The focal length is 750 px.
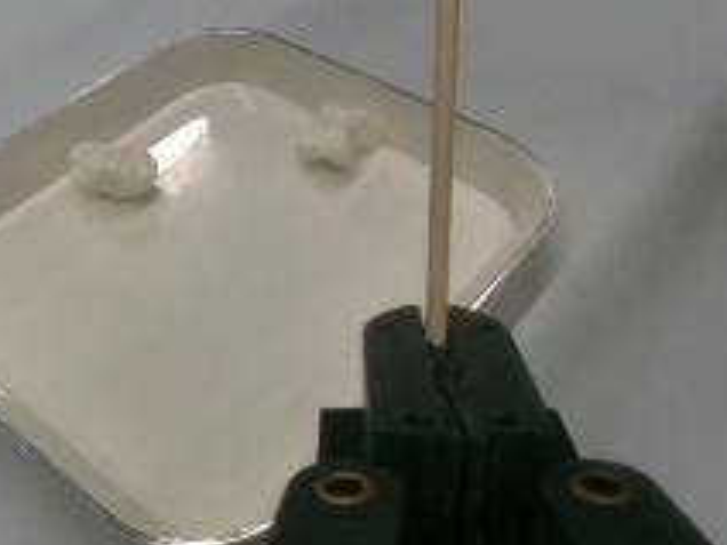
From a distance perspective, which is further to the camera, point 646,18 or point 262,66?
point 646,18

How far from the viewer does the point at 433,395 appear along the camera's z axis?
0.086 metres

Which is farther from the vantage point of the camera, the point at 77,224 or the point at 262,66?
the point at 262,66

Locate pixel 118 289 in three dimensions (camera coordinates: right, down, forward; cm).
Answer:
(-7.0, 0.5, 21.0)

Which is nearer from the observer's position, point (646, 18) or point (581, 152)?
point (581, 152)

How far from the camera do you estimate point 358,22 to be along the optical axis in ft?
0.997

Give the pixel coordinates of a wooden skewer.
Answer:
(444,121)

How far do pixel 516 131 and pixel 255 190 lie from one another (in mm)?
90

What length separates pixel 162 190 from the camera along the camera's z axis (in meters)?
0.237

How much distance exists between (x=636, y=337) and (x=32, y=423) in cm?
15.5

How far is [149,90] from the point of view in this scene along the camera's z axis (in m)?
0.258

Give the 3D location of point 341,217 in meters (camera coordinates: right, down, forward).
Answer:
(-0.007, -0.016, 0.226)

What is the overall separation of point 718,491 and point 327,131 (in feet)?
0.478

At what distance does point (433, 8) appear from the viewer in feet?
1.016

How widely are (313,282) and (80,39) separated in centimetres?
16.6

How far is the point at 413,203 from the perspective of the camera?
8.99 inches

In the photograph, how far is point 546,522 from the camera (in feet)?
0.222

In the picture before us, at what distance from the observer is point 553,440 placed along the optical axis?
3.05 inches
